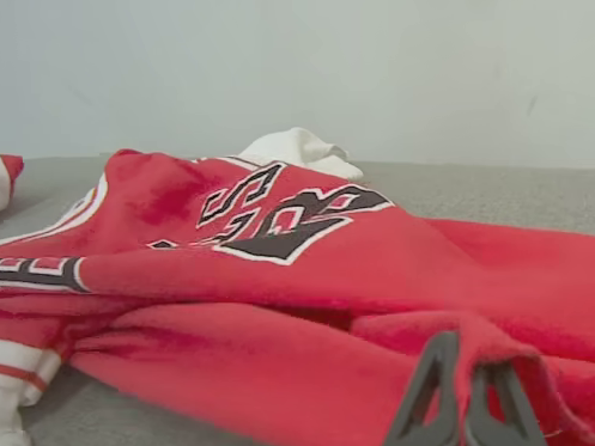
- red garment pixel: 256,335
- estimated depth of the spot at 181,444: 236 millimetres.
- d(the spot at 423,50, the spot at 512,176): 257 millimetres.
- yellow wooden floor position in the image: Can't see any yellow wooden floor.
